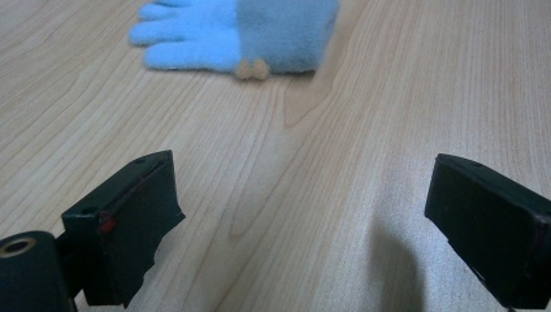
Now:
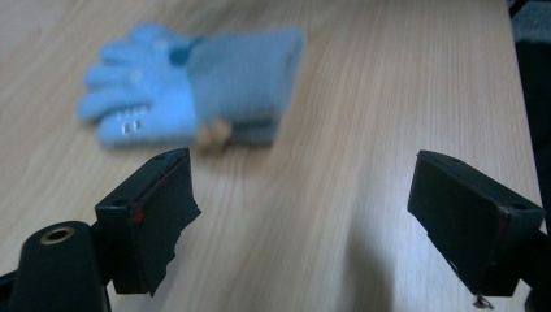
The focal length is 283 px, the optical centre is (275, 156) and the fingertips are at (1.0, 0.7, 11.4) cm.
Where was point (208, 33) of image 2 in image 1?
out of view
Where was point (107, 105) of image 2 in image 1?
[154, 37]
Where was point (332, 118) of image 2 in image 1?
[372, 60]
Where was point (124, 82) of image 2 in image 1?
[173, 20]
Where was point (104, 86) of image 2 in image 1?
[154, 21]
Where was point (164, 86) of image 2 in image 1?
[212, 24]
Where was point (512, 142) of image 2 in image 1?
out of view
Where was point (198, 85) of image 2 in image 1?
[245, 28]
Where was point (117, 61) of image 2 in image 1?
[168, 1]
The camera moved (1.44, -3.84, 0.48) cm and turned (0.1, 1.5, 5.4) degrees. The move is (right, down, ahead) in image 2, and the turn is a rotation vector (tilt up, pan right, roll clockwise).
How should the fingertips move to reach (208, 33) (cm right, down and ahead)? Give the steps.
Same point in image 1: out of view, so can't triangulate
Estimated depth ~ 21.0 cm
Right of the camera = (x - centre x) * depth / focal length = (208 - 275) * 21.0 / 283 = -5.0 cm
Down from the camera = (y - centre y) * depth / focal length = (33 - 156) * 21.0 / 283 = -9.1 cm
From the fingertips = (right, down, depth) - fingertips = (-5.0, -9.1, 21.0) - (1.0, 0.7, 11.4) = (-6.0, -9.8, 9.6) cm
Is that point where the fingertips would close? no
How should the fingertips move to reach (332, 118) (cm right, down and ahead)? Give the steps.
Same point in image 1: (372, 60)
Lens distortion: small
Corrected for the turn = (372, 60) rotated by (-0.1, -1.5, -5.4) degrees = (354, 53)
Parallax in y = 53 - 118 = -65 px
Pixels from centre = 53 - 156 = -103 px
Depth = (focal length * move down - pixels from centre * move ahead) / parallax = (283 * (-3.84) - (-103) * 0.48) / (-65) = (-1086.72 - (-49.44)) / (-65) = -1037.28 / (-65) = 16.0 cm
Right of the camera = (x - centre x) * depth / focal length = (332 - 275) * 16.0 / 283 = 3.2 cm
Down from the camera = (y - centre y) * depth / focal length = (118 - 156) * 16.0 / 283 = -2.1 cm
From the fingertips = (right, down, depth) - fingertips = (3.2, -2.1, 16.0) - (1.0, 0.7, 11.4) = (2.2, -2.8, 4.6) cm
Is that point where the fingertips would close? no
